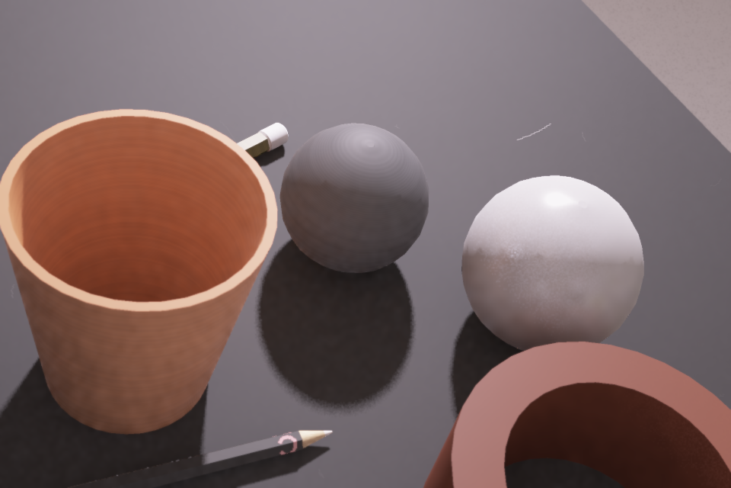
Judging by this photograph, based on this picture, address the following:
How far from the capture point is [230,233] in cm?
35.4

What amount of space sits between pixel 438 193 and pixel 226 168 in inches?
5.64

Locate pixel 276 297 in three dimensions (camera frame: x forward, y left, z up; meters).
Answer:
(0.411, 0.034, -0.020)

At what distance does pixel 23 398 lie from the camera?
36.1 centimetres

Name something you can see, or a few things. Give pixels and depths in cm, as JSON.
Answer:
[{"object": "ball", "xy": [552, 263], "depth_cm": 37.2}]

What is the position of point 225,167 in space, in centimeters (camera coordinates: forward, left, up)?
(34.5, 4.4, 2.4)

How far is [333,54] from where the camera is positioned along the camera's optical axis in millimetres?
515

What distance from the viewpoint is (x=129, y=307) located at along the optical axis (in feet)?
0.96

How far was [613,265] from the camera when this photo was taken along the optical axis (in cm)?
37.6

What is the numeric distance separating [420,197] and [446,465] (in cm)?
11.0

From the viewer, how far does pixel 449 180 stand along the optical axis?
474 millimetres

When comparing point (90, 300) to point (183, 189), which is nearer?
point (90, 300)

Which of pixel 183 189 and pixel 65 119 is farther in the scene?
pixel 65 119

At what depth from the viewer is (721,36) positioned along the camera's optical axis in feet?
7.04

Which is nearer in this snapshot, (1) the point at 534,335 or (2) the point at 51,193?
(2) the point at 51,193

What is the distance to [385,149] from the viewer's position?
1.294 feet

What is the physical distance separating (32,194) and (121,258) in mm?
55

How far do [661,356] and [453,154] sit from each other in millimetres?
127
